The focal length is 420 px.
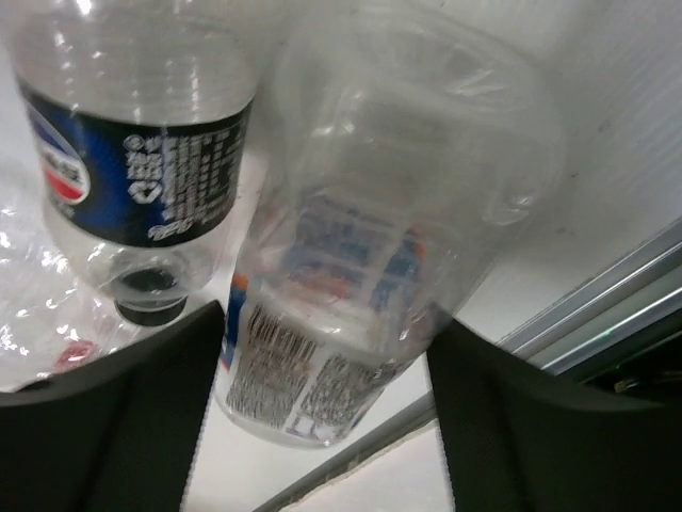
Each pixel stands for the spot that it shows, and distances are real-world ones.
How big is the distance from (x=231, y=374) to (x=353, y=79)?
0.339ft

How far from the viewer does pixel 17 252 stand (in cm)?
22.5

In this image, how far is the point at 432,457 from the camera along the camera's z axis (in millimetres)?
295

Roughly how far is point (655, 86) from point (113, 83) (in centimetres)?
14.1

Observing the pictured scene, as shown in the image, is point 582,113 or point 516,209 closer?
point 582,113

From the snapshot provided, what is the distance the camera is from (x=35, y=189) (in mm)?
190

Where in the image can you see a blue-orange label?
(352, 277)

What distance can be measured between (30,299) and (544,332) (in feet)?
0.96

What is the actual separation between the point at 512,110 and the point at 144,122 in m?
0.10

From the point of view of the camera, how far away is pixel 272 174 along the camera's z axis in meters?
0.16

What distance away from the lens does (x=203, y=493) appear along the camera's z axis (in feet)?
1.57

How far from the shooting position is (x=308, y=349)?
0.12m

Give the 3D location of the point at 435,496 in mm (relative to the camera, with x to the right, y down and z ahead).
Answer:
(79, 196, 347)

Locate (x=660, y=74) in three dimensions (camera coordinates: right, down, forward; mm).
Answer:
(88, -52, 114)

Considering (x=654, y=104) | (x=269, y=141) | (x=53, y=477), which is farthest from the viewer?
(x=269, y=141)

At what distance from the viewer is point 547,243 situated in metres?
0.16

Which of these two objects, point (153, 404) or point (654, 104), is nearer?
point (153, 404)

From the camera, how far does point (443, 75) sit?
4.92 inches
